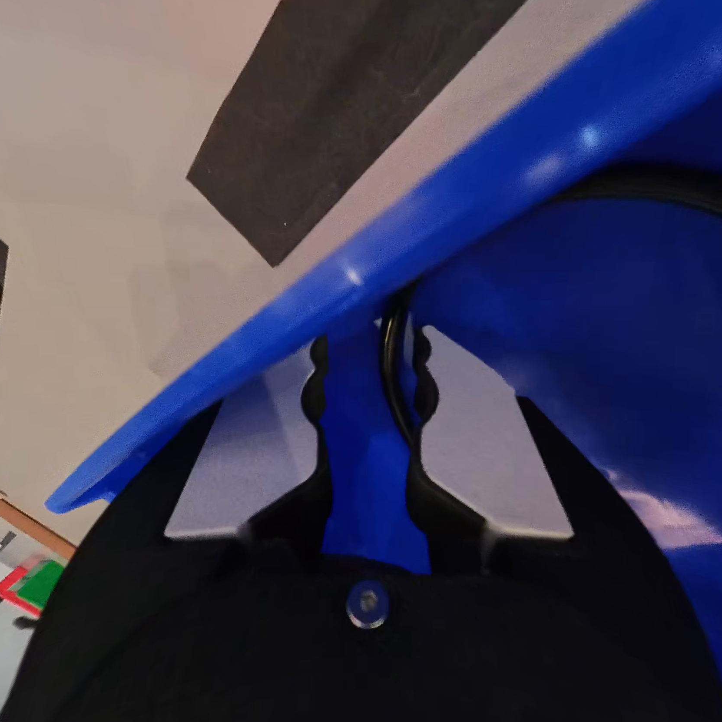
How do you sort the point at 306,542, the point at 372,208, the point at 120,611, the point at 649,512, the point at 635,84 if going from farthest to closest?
the point at 649,512, the point at 372,208, the point at 306,542, the point at 120,611, the point at 635,84

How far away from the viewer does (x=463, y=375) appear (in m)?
0.098

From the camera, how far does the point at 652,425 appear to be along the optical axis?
13.1 centimetres

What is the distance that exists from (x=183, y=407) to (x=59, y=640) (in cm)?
3.6

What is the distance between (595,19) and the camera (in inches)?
3.13

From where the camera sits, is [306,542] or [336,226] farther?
[336,226]

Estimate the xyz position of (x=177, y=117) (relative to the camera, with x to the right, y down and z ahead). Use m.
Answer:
(-0.067, -0.089, 0.130)

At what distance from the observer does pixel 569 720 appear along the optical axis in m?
0.039

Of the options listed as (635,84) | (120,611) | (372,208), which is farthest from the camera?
(372,208)

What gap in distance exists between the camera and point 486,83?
9.3cm

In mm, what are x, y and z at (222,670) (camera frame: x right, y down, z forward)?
(-17, 38, 44)

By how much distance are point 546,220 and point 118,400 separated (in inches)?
18.14

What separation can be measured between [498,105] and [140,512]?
129 mm

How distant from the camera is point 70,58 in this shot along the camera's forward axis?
0.132 metres

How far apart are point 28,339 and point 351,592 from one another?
503 millimetres

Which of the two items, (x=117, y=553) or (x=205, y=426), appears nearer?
(x=117, y=553)

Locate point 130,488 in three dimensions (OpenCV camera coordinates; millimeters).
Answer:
(-45, 25, 70)

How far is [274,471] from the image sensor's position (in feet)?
0.239

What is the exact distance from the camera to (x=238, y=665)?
4.4 cm

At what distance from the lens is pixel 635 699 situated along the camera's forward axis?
40mm

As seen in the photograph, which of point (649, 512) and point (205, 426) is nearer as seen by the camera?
point (205, 426)

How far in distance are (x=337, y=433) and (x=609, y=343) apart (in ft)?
0.394

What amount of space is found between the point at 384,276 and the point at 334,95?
9.4 centimetres
